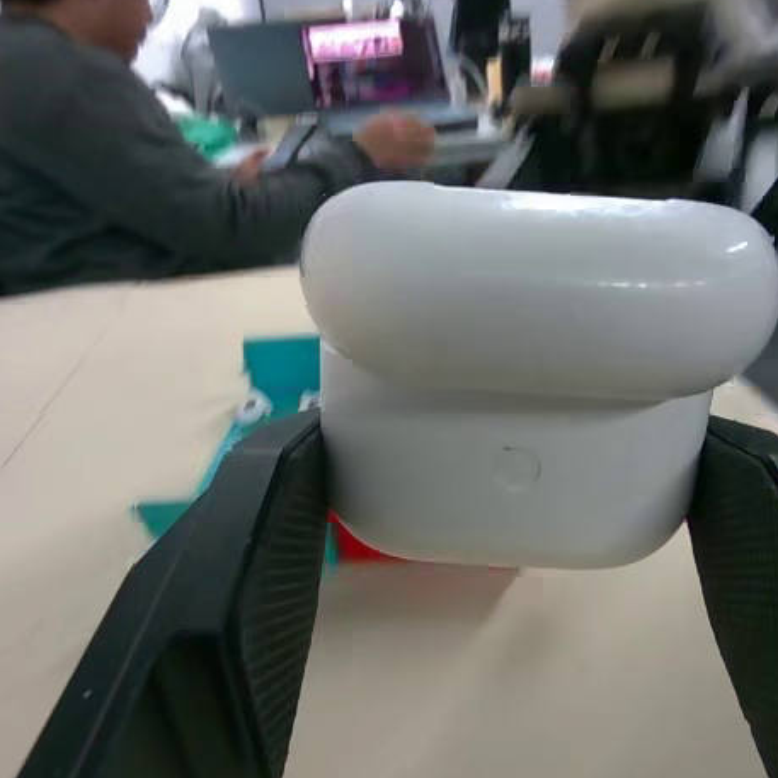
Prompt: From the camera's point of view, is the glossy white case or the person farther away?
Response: The person

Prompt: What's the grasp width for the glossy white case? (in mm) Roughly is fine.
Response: 48 mm

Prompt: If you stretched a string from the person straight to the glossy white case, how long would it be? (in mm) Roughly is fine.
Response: 940 mm

